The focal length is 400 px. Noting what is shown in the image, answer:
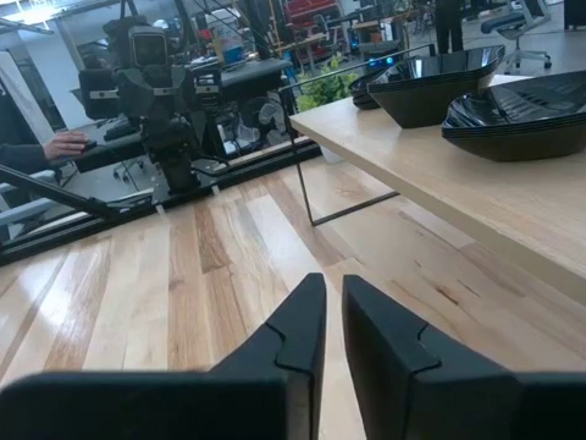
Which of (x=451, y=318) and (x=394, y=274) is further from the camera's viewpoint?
(x=394, y=274)

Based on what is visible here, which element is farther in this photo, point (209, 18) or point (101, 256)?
point (209, 18)

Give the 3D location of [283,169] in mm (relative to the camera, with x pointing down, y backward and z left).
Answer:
(-98, -762, 18)

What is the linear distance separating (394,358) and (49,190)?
2.475 feet

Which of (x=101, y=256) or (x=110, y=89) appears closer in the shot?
(x=110, y=89)

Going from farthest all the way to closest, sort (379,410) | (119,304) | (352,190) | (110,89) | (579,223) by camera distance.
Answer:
(352,190)
(110,89)
(119,304)
(579,223)
(379,410)

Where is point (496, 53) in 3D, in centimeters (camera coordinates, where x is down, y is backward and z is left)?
(-12.5, -29.0, -15.2)

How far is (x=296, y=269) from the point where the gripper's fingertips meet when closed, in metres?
0.334

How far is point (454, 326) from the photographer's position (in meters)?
0.311

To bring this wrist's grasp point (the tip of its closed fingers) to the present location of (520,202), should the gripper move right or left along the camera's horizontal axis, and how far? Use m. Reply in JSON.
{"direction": "right", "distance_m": 0.090}

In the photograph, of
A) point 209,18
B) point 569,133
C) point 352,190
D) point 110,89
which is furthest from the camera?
point 209,18

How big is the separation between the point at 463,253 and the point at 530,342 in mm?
124

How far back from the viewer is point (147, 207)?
719 mm

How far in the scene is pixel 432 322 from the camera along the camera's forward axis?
322mm

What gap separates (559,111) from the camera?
208mm

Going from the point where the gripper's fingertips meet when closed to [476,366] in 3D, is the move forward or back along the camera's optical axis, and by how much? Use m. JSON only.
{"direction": "back", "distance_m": 0.051}

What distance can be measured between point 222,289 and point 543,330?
1.009 feet

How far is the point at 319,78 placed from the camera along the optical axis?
69.9cm

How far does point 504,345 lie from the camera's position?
285 mm

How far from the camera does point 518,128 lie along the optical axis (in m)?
0.185

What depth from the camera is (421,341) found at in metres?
0.066

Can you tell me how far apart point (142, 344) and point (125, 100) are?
32.2cm

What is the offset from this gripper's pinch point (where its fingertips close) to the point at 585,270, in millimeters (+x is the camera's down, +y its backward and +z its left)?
(-2, -18, -85)

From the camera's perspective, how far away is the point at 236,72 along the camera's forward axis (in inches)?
48.51

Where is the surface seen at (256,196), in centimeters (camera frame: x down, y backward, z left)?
(-4.1, -67.1, 6.1)

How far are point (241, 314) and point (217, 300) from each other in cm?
4.5

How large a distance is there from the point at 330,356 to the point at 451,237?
19.9cm
